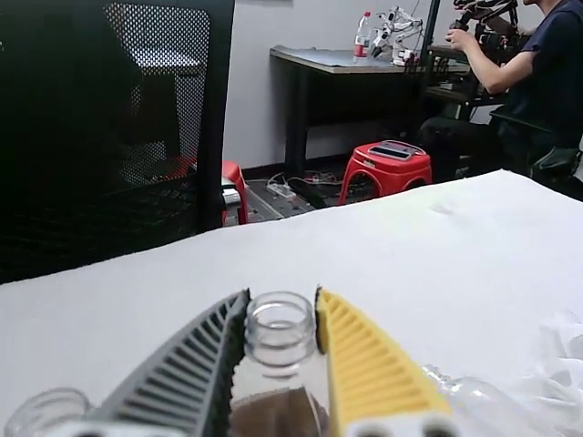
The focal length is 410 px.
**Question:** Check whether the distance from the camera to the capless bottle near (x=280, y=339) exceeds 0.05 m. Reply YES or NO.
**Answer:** YES

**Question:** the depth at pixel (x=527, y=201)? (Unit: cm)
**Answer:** Around 53.1 cm

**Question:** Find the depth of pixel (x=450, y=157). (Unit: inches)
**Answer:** Around 63.4 in

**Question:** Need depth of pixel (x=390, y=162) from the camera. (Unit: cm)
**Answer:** Around 144.6 cm

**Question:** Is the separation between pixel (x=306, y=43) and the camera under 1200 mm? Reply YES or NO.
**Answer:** NO

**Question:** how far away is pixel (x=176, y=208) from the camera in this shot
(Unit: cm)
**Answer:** Around 62.0 cm

